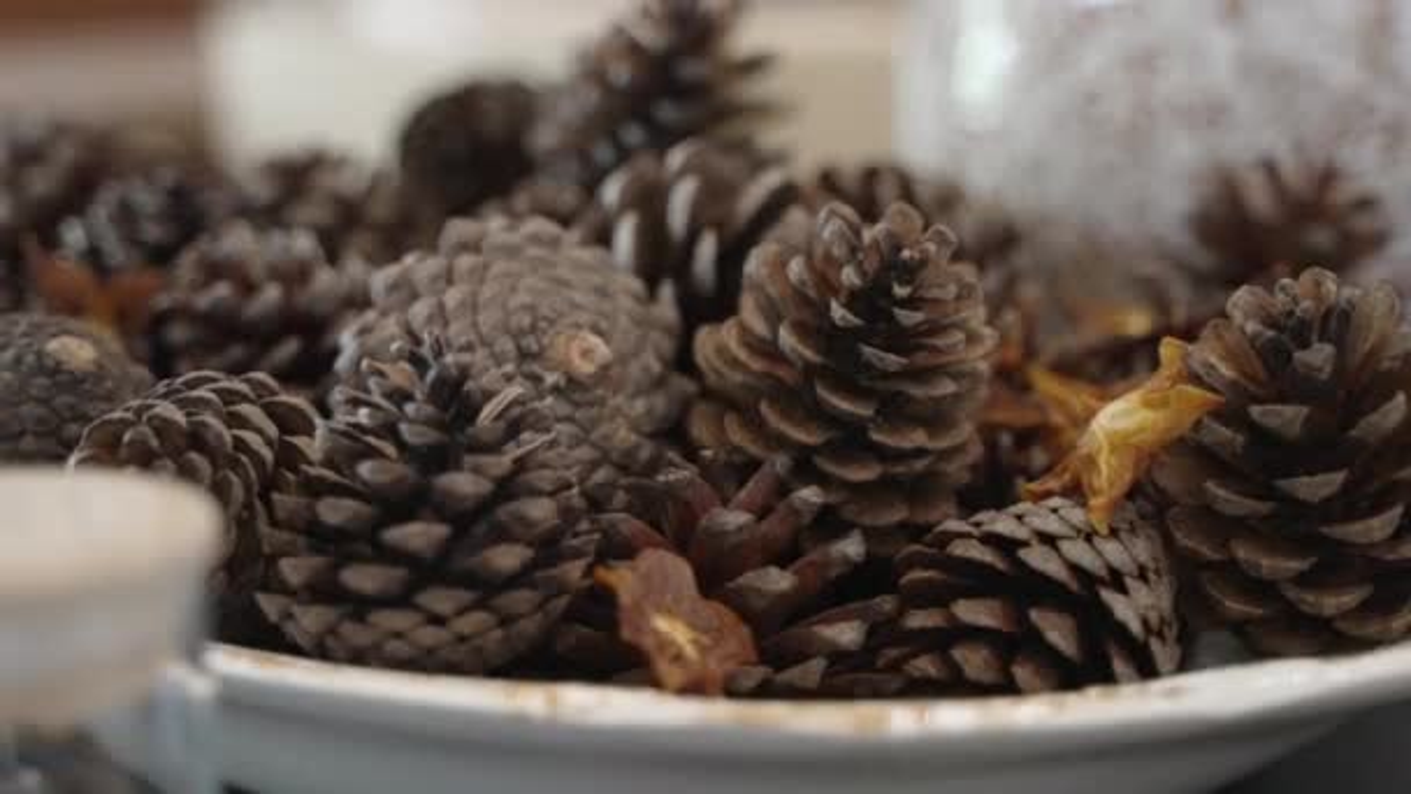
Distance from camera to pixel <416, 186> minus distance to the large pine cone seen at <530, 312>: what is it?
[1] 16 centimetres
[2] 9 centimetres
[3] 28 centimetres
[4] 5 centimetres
[1]
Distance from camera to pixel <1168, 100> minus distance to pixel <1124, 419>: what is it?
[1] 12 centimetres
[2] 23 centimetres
[1]
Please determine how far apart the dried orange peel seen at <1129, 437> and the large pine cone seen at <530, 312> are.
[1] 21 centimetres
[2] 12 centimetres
[2]
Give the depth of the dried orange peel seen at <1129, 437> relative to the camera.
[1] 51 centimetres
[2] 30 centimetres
[1]
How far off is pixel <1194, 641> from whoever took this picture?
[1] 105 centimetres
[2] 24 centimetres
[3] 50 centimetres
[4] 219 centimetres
[3]
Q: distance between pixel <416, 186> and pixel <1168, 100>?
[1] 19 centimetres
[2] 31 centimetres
[1]
